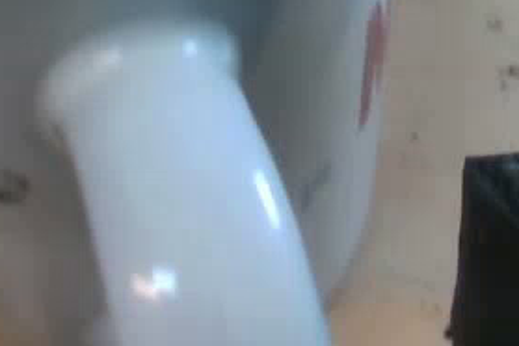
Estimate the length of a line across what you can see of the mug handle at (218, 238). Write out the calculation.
Real size ≈ 1.7 cm
Opposite edges: (98, 272), (292, 218)
Size in the image = √((292 − 98)² + (272 − 218)²) = 201 px
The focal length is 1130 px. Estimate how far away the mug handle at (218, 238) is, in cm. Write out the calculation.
Depth = focal length × real size ÷ size in the image = 1130 × 1.7 ÷ 201 = 9.6 cm
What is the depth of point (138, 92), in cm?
10.0
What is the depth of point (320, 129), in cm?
13.5
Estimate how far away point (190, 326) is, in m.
0.09
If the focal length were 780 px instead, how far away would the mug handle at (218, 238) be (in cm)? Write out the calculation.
Depth = focal length × real size ÷ size in the image = 780 × 1.7 ÷ 201 = 6.6 cm
